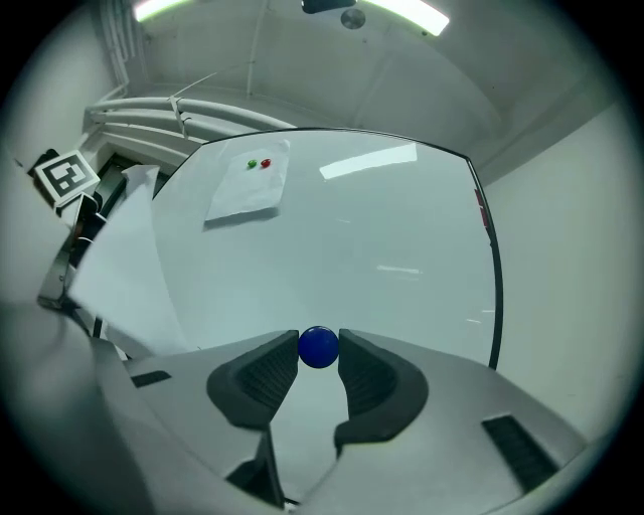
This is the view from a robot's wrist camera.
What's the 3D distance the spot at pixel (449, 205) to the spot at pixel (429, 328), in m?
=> Best guess: 0.25 m.
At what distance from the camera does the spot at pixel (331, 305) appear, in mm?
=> Estimated at 206 mm.
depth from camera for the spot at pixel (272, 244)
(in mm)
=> 261 mm or so.
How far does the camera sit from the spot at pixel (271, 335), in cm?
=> The camera is 20 cm from the spot at pixel (271, 335).
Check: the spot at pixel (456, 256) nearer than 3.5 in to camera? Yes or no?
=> No
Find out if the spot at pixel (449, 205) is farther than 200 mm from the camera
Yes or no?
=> Yes
